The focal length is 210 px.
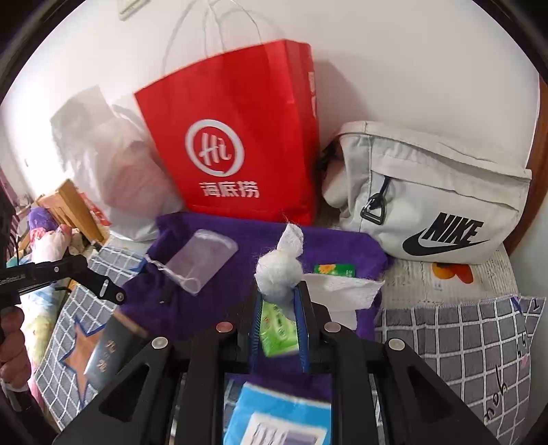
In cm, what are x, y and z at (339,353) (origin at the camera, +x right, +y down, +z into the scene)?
(2.2, 4.2, 6.4)

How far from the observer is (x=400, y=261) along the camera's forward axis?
27.0 cm

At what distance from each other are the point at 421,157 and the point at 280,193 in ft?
0.601

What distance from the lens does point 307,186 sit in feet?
0.865

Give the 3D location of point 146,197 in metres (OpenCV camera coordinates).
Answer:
(-0.232, -0.062, 0.315)

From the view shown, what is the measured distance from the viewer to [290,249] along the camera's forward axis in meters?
0.124

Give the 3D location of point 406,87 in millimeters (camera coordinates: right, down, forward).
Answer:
(190, -217, 214)

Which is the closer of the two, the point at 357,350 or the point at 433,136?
the point at 357,350

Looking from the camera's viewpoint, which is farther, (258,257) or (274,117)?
(258,257)

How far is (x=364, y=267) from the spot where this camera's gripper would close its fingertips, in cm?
14.8

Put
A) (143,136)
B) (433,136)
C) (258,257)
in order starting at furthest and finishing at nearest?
(143,136), (258,257), (433,136)

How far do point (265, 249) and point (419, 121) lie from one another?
322mm

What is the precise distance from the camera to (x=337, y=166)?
279 millimetres

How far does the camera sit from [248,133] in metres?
0.219

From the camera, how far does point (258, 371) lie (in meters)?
0.196

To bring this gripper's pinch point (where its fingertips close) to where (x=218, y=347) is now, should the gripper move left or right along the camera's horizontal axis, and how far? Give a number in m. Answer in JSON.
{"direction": "left", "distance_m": 0.023}

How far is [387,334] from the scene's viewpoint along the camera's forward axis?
0.202 m

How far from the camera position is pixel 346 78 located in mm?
236

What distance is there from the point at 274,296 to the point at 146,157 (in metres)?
0.380

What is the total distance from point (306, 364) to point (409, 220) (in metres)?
0.223

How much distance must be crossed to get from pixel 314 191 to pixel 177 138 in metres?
0.207

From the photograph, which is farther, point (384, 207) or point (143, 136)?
point (143, 136)

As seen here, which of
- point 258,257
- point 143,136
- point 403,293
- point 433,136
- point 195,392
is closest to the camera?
point 195,392

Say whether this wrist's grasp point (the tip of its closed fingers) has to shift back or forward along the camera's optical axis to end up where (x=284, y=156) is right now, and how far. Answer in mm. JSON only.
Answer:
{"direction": "forward", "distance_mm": 104}

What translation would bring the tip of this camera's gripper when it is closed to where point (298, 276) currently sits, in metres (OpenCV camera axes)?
(0.010, -0.013, -0.015)

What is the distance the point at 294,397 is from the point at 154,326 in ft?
0.632

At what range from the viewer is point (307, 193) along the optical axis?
0.271 meters
